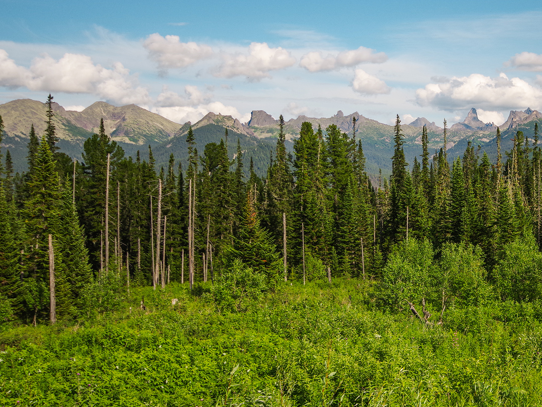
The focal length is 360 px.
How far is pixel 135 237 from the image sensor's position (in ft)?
195

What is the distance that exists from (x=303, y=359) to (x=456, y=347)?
9.23 meters

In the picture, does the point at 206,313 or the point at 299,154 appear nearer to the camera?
the point at 206,313

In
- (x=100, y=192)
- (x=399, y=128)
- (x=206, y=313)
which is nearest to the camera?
(x=206, y=313)

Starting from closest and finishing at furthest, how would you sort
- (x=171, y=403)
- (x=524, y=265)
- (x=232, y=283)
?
(x=171, y=403)
(x=232, y=283)
(x=524, y=265)

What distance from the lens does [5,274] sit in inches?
1308

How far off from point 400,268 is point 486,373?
791 inches

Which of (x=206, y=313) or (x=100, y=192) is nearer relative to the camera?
(x=206, y=313)

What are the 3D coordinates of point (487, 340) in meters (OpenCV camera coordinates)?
(12.12, 7.64, 20.01)

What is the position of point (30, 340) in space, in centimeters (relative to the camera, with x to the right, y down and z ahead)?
(-1083, 619, 1655)

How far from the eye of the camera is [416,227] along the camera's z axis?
5934 centimetres

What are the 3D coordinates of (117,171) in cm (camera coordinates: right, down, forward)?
(-2407, -508, 5730)

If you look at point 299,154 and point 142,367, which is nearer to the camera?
point 142,367

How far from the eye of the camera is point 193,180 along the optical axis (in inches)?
2205

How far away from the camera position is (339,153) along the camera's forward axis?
58.1 m

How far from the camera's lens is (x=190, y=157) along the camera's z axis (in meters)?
64.4

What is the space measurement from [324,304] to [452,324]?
28.3 ft

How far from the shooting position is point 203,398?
1012 cm

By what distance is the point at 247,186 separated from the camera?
74.9m

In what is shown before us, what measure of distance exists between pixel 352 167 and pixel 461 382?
54.6 meters

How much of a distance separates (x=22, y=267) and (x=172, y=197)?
1169 inches

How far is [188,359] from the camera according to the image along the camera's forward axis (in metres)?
12.1

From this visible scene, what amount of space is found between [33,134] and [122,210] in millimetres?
21200
